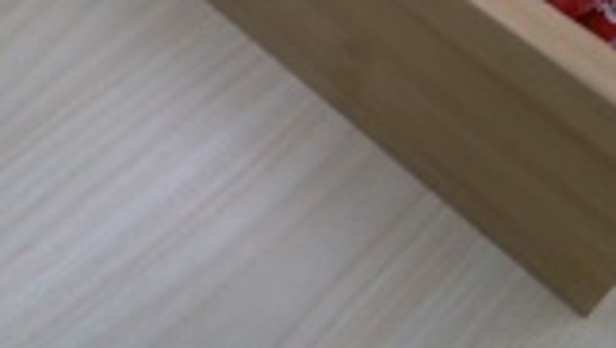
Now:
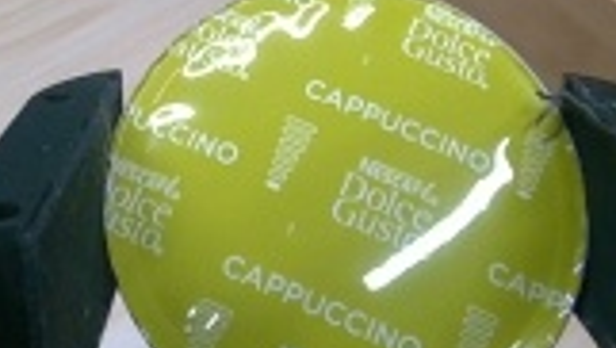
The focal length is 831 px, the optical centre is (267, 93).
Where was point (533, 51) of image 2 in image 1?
out of view
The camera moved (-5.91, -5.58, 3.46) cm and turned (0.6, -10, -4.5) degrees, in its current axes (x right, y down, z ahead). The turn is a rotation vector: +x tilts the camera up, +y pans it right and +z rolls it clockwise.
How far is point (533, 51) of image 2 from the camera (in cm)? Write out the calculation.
Same point in image 1: out of view, so can't triangulate
Depth ≈ 23.4 cm
